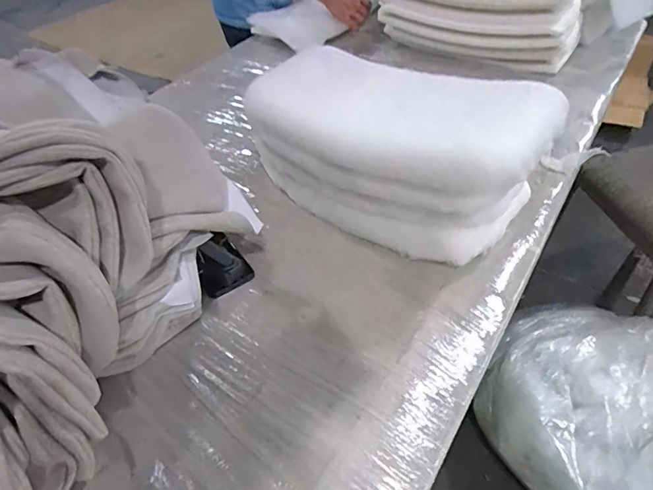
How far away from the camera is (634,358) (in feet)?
3.665

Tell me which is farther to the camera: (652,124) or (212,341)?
(652,124)

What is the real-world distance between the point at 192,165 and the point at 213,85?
792mm

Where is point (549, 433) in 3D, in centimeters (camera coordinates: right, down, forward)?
(49.5, 41.7, 104.2)

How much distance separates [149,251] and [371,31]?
1.183 m

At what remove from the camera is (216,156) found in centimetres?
99.1

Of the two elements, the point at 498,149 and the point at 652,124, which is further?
the point at 652,124

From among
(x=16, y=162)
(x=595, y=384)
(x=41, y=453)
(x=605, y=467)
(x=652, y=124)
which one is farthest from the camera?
(x=652, y=124)

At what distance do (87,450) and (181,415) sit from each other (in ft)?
0.400

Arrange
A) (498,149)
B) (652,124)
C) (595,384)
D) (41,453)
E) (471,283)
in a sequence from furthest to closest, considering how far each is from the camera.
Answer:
(652,124) > (595,384) > (471,283) > (498,149) > (41,453)

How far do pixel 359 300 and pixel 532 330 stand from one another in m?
0.759

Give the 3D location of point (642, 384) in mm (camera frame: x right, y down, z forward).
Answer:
(721, 317, 1073)

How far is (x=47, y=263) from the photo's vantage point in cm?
39.9

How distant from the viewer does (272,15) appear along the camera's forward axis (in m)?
1.443

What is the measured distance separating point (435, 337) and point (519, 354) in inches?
24.33

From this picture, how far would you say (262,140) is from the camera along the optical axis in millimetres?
828

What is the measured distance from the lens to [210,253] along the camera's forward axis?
0.702 m

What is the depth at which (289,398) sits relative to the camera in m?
0.604

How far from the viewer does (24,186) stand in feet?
1.353

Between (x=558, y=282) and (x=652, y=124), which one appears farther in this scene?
(x=652, y=124)

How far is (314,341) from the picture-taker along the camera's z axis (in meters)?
0.660

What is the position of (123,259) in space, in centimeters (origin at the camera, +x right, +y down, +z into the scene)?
(-20.4, 1.4, 47.2)

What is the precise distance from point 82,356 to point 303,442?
0.267 meters
